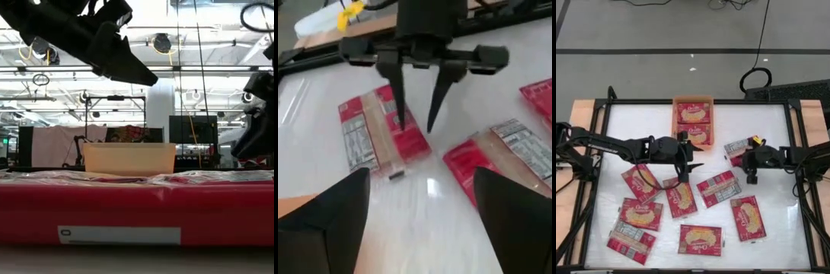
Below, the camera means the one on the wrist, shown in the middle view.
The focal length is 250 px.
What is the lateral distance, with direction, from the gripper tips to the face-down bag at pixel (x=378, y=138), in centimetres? Left: 4.1 cm.
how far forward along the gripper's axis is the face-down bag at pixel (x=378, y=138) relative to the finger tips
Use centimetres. ~21.7 cm.
